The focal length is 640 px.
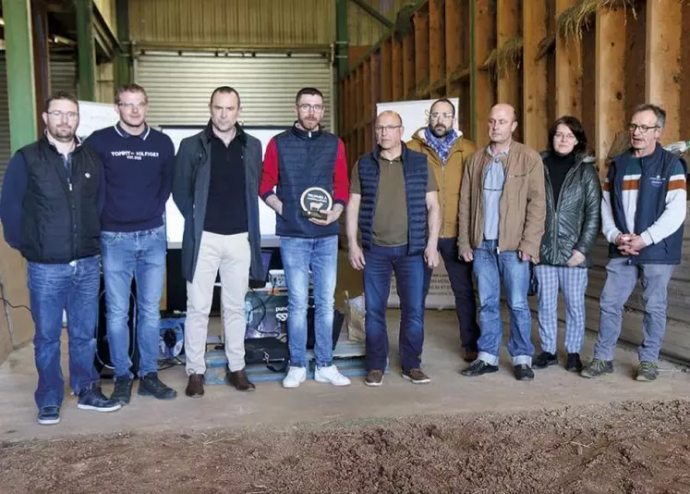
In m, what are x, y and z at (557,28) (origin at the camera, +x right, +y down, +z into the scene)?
(1.66, -1.71, 4.99)

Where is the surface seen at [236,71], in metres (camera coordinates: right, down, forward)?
(-2.24, -3.63, 13.28)

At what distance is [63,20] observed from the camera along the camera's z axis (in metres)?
10.1

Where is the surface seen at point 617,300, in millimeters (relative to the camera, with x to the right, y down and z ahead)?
(1628, 317, 3820)

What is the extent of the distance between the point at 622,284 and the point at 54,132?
3209mm

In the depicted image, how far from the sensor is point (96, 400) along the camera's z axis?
3.34 metres

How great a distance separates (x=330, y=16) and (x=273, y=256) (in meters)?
8.99

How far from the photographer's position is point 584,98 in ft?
16.5

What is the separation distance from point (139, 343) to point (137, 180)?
36.1 inches

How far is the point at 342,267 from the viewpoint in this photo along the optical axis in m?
10.2

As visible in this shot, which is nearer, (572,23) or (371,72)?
(572,23)

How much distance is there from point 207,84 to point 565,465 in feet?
39.6

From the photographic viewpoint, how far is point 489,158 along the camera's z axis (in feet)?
12.4

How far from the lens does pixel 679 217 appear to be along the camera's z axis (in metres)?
3.53

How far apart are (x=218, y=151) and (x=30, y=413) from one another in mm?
1685

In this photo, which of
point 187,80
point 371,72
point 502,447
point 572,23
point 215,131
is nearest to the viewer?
point 502,447

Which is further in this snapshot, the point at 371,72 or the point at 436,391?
the point at 371,72

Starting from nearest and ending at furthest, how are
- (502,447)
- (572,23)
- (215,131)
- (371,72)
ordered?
(502,447) → (215,131) → (572,23) → (371,72)

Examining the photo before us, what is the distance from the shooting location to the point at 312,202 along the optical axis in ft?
11.7

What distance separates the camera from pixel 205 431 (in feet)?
9.88

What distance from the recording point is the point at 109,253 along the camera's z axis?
3.35m

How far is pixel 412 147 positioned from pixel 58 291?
220 cm

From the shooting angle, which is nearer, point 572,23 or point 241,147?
point 241,147
